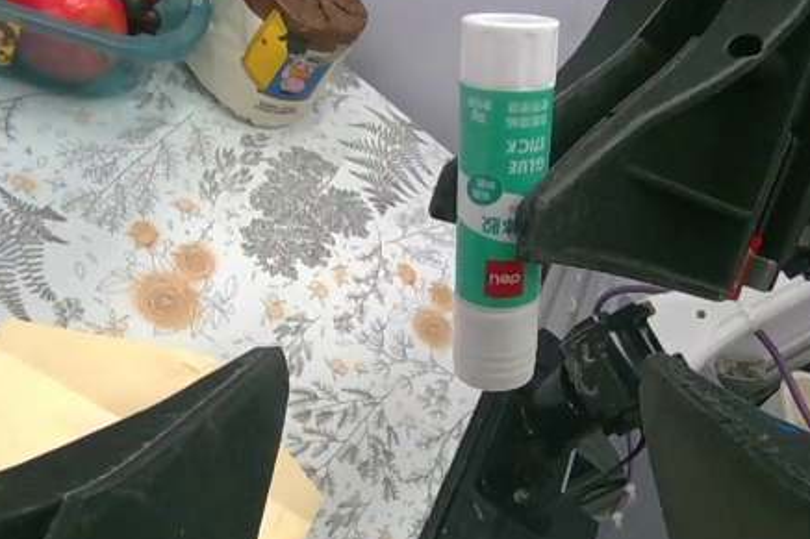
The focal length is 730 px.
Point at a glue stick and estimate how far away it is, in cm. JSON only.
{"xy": [508, 49], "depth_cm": 13.7}
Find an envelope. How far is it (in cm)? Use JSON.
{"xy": [56, 382], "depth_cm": 42.1}
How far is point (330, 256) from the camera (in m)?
0.603
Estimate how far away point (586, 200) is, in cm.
15.7
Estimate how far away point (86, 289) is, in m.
0.464
